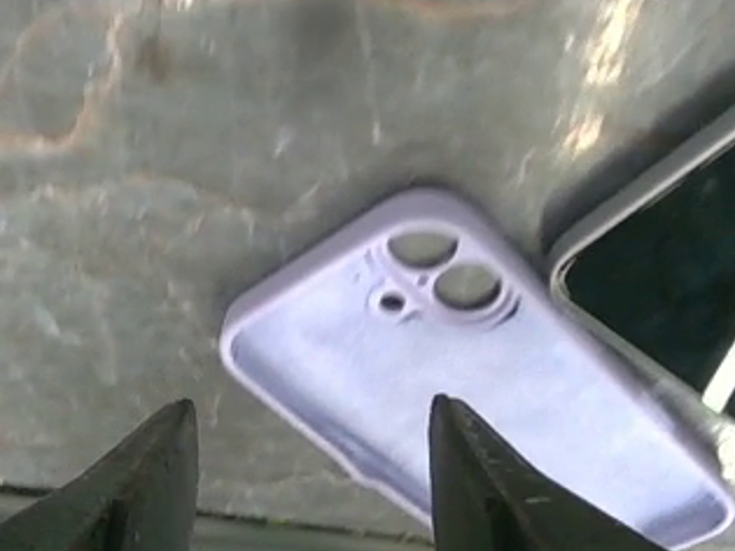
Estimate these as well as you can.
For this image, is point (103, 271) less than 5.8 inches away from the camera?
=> nope
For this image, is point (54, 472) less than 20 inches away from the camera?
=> yep
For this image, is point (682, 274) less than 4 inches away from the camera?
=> nope
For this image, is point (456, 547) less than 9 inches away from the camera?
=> yep
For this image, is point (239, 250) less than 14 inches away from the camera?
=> yep
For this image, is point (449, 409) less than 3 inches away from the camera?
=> nope
